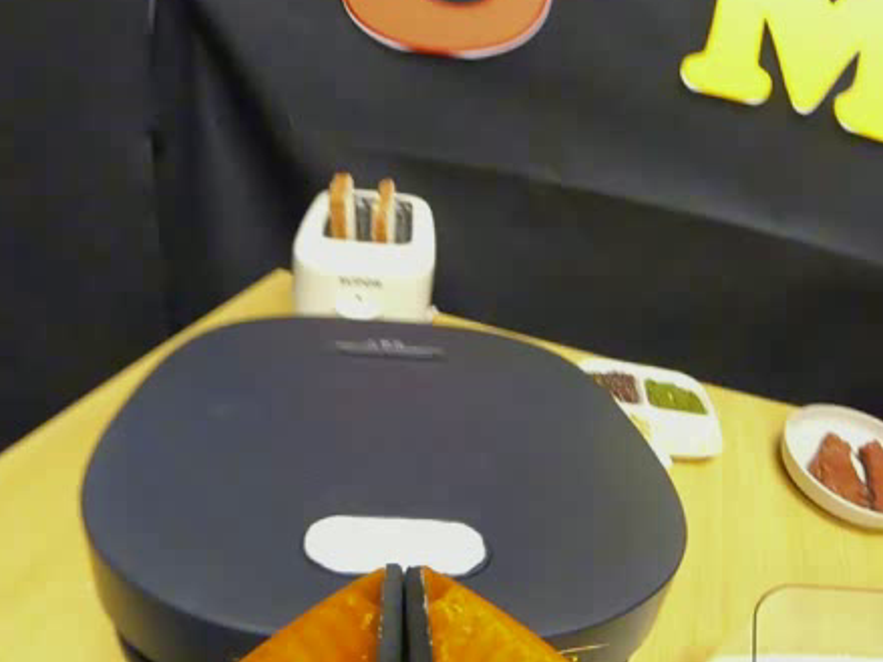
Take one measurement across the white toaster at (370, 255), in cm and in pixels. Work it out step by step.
Physical span ≈ 13.4 cm
Edges: (295, 253), (433, 258)
Span in the image = √((433 − 295)² + (258 − 253)²) = 138 px
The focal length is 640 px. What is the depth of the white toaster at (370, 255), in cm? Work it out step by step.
Depth = focal length × physical span ÷ span in the image = 640 × 13.4 ÷ 138 = 62.1 cm
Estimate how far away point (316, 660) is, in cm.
10.1
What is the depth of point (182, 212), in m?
0.980
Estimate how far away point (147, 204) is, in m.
0.951
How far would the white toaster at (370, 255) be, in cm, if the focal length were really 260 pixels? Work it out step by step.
Depth = focal length × physical span ÷ span in the image = 260 × 13.4 ÷ 138 = 25.2 cm
